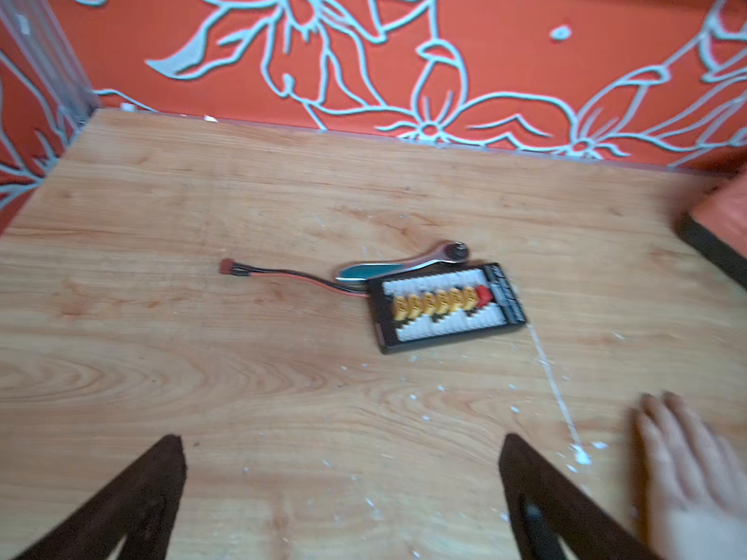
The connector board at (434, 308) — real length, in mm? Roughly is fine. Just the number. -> 141
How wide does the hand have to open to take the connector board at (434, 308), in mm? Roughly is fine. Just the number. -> 68
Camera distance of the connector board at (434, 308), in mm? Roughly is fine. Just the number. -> 295
